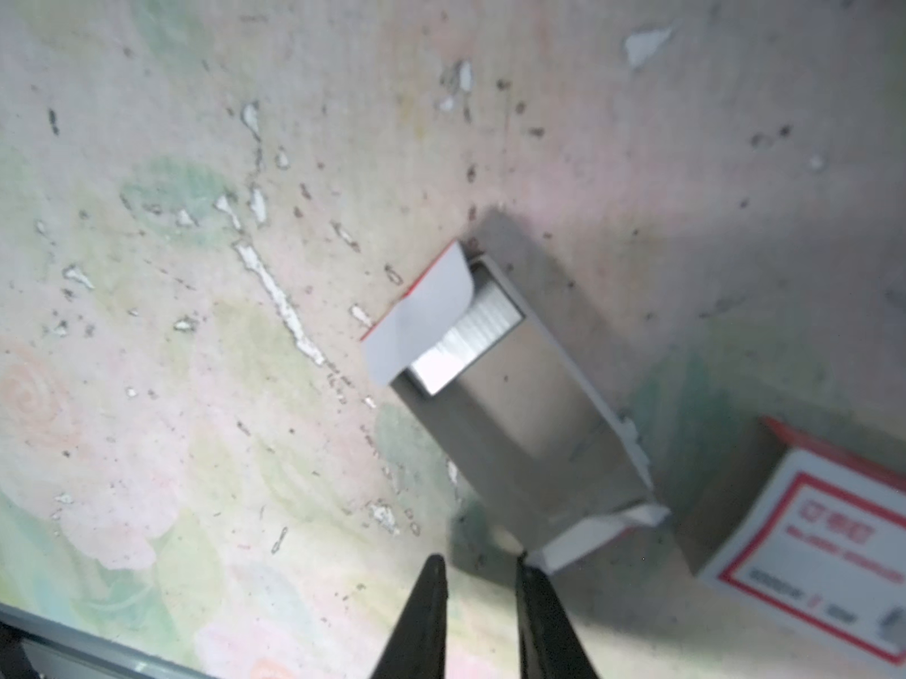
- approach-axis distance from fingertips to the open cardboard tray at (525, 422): 0.006 m.
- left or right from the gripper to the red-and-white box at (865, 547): Right.
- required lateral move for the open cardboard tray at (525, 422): Right.
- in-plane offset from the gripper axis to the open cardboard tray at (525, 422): 0.012 m to the right; 0.038 m up.
